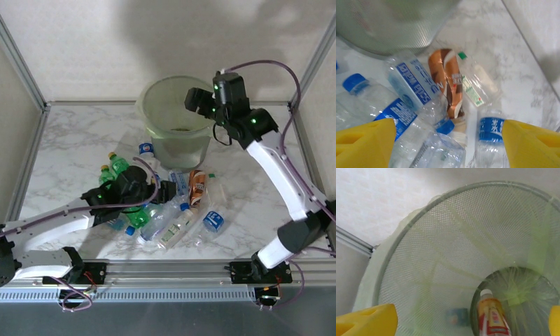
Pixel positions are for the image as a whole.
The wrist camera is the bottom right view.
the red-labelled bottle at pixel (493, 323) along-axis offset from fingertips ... 20.6 cm
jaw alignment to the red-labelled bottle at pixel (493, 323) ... Right 4.3 cm, down 23.6 cm
